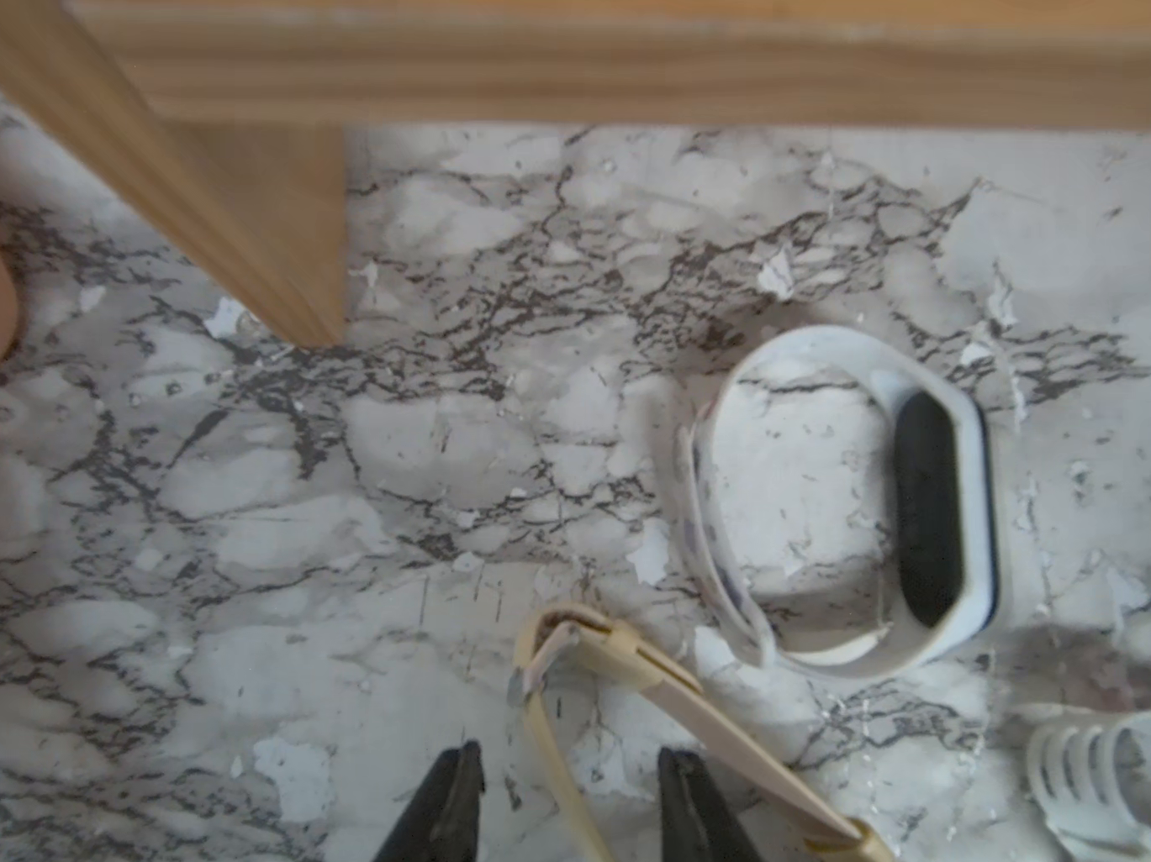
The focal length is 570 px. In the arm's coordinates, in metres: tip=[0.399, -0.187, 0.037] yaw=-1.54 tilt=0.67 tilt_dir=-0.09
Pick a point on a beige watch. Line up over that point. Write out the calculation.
Beige watch: at (625, 667)
Spot straight below the gripper: (555, 739)
Gap right in the picture ≈ 0.013 m
Gap up in the picture ≈ 0.014 m
Picture right, in the arm's axes = (cos(yaw), sin(yaw)) = (cos(-1.54), sin(-1.54)) = (0.031, -1.000)
Picture up, in the arm's axes = (-sin(yaw), cos(yaw)) = (1.000, 0.031)
Move = gap right × picture right + gap up × picture up = 0.013 × (0.031, -1.000) + 0.014 × (1.000, 0.031) = (0.014, -0.013) m
Target = tip + move = (0.399, -0.187) + (0.014, -0.013) = (0.413, -0.200) m
Distance to move = √(0.014² + (-0.013)²) = 0.019 m
Lined up already (within 0.02 m)? 0.019 < 0.02, so yes
